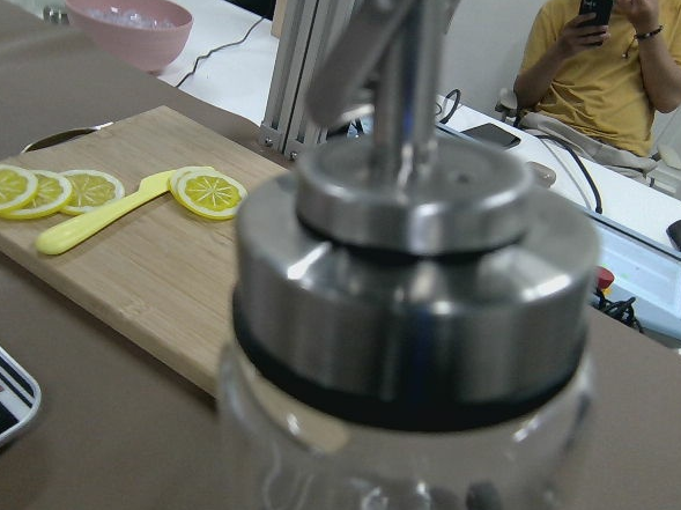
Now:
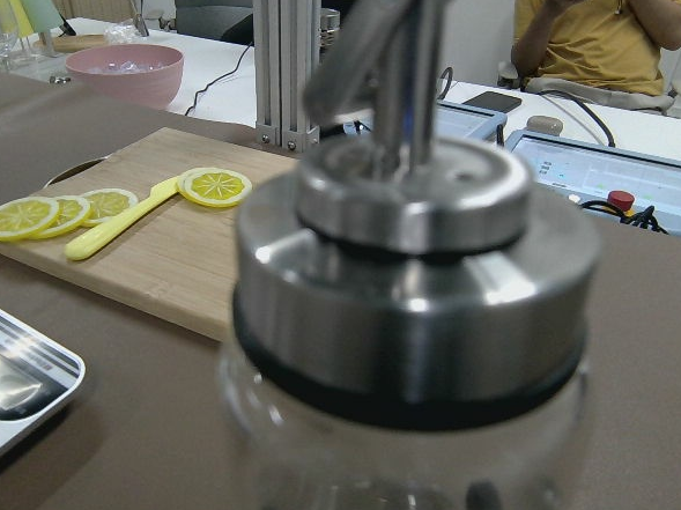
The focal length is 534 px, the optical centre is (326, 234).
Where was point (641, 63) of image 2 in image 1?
[635, 121]
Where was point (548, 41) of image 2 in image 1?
[553, 79]
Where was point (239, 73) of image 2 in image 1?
[246, 45]
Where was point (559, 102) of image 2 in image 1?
[555, 150]
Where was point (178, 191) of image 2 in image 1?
[169, 190]
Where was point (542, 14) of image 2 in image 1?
[553, 52]
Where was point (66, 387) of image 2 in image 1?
[17, 419]
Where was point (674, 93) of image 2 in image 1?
[658, 157]
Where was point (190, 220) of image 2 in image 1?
[177, 227]
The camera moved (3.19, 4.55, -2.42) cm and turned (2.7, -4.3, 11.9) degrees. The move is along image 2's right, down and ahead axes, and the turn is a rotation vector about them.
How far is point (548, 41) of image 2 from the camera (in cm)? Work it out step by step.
In image 1: (553, 79)
Lens distortion: small
Without the rotation = (553, 79) rotated by (-2.7, 4.3, -11.9) degrees = (562, 53)
Parallax in x = 562 - 548 = 14 px
Pixels from centre = 562 - 326 = 236 px
Depth = (focal length * move right - pixels from centre * move ahead) / parallax = (534 * 3.19 - 236 * (-2.42)) / 14 = (1703.46 - (-571.12)) / 14 = 2274.58 / 14 = 162.5 cm
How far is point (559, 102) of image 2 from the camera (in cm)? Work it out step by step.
In image 1: (555, 150)
Lens distortion: small
Without the rotation = (555, 150) rotated by (-2.7, 4.3, -11.9) degrees = (581, 122)
Parallax in x = 581 - 559 = 22 px
Pixels from centre = 581 - 326 = 255 px
Depth = (focal length * move right - pixels from centre * move ahead) / parallax = (534 * 3.19 - 255 * (-2.42)) / 22 = (1703.46 - (-617.1)) / 22 = 2320.56 / 22 = 105.5 cm
